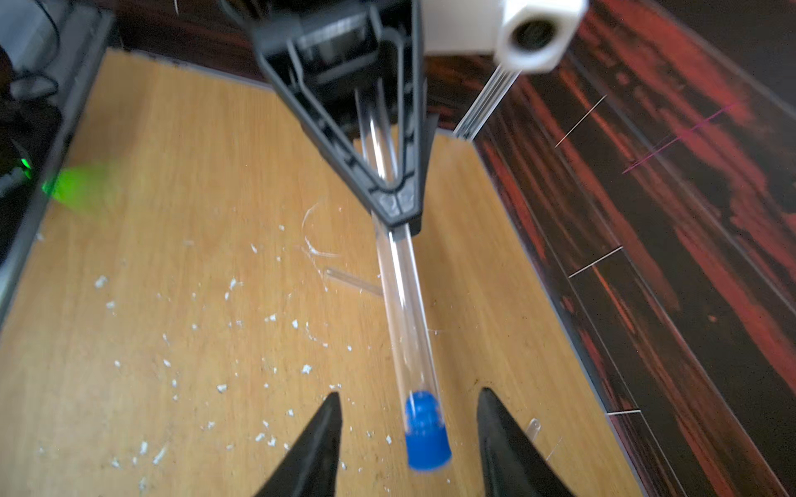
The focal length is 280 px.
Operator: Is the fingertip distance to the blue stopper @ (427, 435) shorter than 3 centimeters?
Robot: Yes.
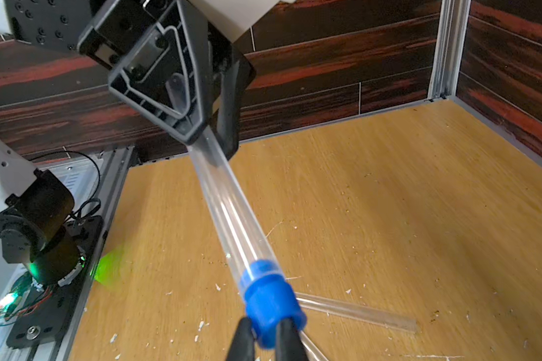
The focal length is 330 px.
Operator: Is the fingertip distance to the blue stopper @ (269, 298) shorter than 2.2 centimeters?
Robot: Yes.
